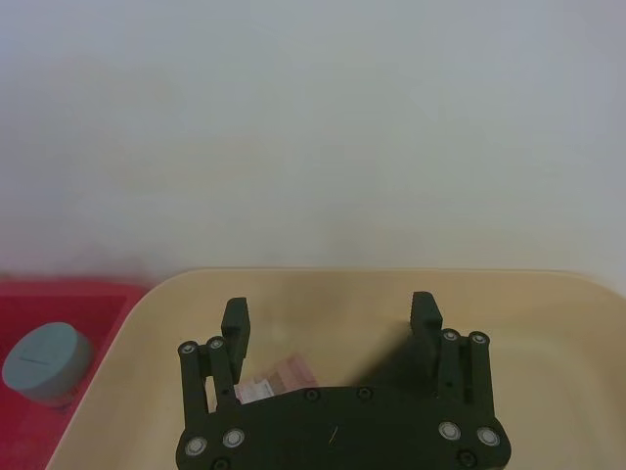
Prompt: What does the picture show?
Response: A dark two-fingered gripper reaches over a beige bin holding a small pinkish object, with a red bin containing a grey-green round object to the left and a pale surface behind.

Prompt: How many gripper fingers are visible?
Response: There are two gripper fingers.

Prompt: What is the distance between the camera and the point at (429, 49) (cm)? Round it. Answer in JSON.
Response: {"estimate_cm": 17}

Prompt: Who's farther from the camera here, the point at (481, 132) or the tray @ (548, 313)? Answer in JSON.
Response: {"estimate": "tray @ (548, 313)"}

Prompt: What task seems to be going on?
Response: Probably picking or sorting objects between bins.

